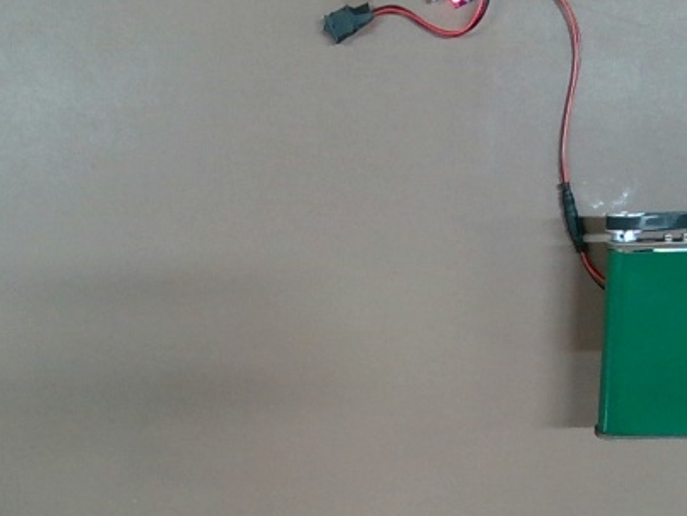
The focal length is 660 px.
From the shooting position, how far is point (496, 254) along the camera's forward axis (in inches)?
22.06

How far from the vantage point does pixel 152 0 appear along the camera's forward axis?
1.804 ft

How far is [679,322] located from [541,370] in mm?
128

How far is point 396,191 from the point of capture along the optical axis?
559 mm

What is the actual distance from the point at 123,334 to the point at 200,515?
188 millimetres

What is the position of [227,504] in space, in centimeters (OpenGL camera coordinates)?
(-11.0, -23.5, -61.6)

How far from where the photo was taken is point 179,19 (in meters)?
0.551

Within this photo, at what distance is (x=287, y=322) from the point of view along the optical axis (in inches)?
22.99

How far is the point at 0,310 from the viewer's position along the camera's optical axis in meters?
0.602

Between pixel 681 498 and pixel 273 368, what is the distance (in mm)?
397

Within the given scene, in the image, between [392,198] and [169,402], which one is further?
[169,402]

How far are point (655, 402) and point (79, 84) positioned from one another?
1.740 feet

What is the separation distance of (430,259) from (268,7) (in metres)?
0.240

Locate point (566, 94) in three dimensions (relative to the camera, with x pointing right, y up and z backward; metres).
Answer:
(0.180, 0.131, -0.536)

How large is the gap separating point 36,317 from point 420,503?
38.8cm

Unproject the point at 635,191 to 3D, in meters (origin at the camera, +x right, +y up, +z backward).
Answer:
(0.243, 0.055, -0.543)

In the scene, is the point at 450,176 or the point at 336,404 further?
the point at 336,404

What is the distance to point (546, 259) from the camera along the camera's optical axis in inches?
21.94

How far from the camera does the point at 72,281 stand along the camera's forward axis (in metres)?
0.592

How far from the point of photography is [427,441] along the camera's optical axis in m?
0.591
